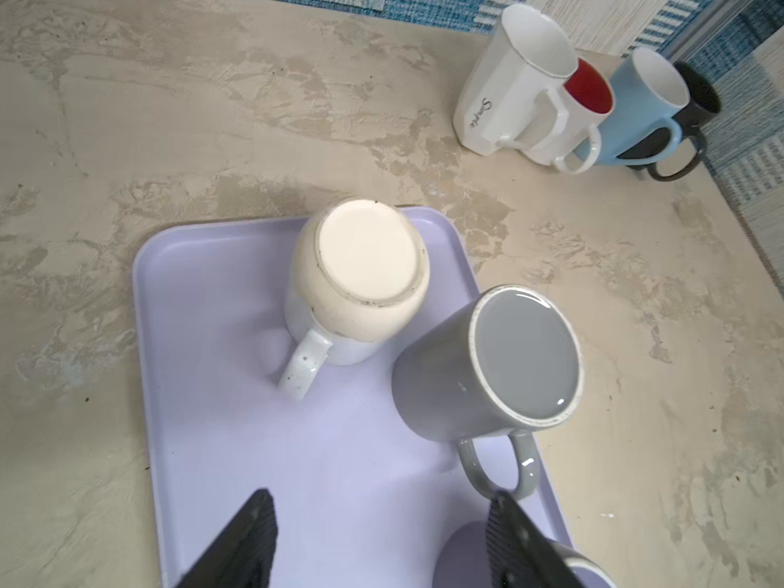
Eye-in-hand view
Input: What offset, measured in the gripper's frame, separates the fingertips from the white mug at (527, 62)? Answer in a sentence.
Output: It's 12.8 cm to the right, 12.6 cm up and 29.9 cm forward.
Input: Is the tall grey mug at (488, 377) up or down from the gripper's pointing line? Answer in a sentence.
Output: For pointing at the tall grey mug at (488, 377), the required vertical shift in the end effector's frame is down.
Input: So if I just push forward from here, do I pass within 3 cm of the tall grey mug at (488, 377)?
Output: no
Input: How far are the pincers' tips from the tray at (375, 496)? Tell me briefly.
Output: My estimate: 17.5 cm.
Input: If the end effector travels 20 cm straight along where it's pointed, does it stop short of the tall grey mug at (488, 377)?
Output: no
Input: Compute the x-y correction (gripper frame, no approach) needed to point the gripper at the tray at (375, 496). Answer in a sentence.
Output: The alignment correction needed for the tray at (375, 496) in the gripper's own frame is 0.5 cm to the left and 13.7 cm down.
